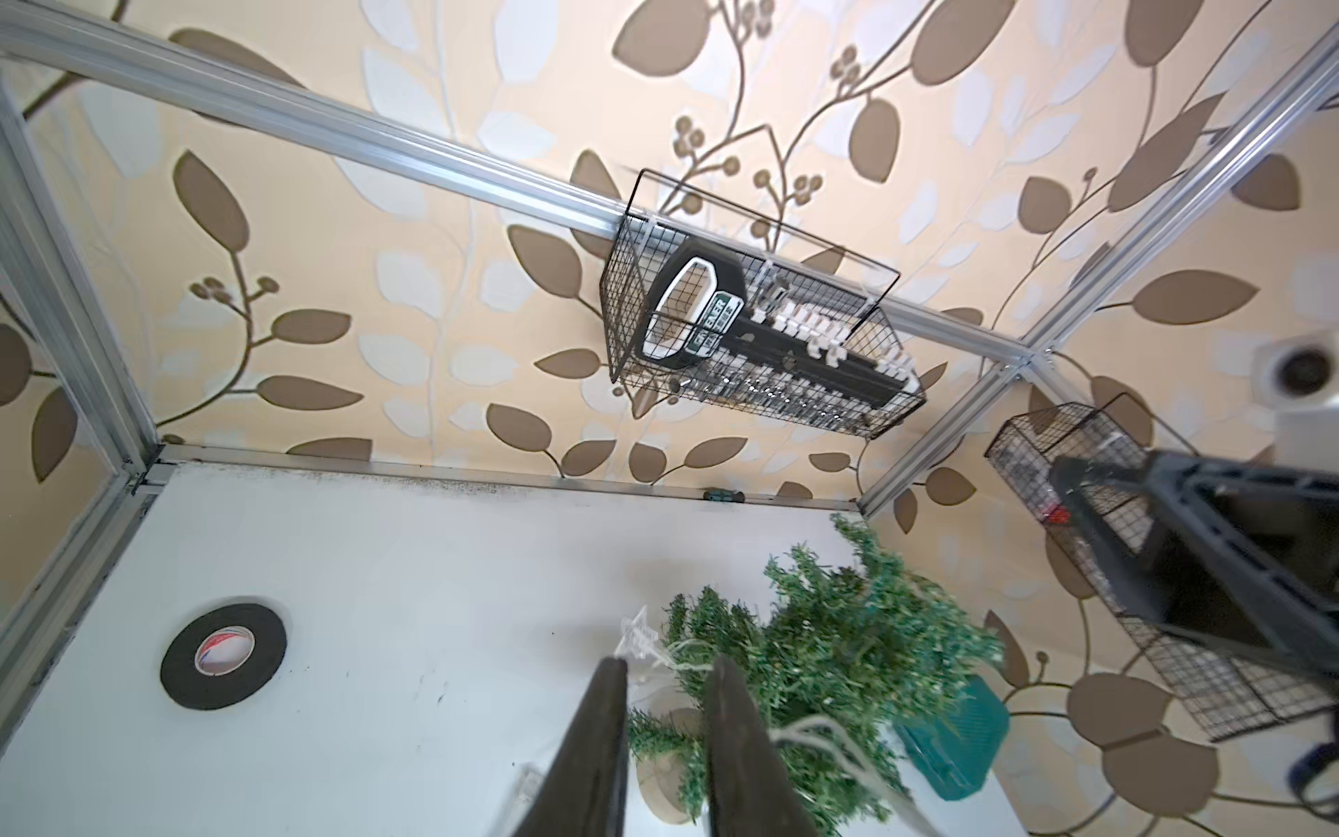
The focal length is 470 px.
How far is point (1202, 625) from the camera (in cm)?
21.8
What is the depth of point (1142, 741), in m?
0.618
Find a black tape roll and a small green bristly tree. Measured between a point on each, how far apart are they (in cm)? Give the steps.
Black tape roll: at (197, 690), depth ≈ 42.1 cm
Small green bristly tree: at (867, 649), depth ≈ 30.4 cm
Gap in the image plane ≈ 56.3 cm
Depth gap = 42.1 − 30.4 = 11.7 cm
Straight-line distance = √(gap in the image plane² + depth gap²) = √(56.3² + 11.7²) = 57.5 cm
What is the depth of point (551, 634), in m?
0.589
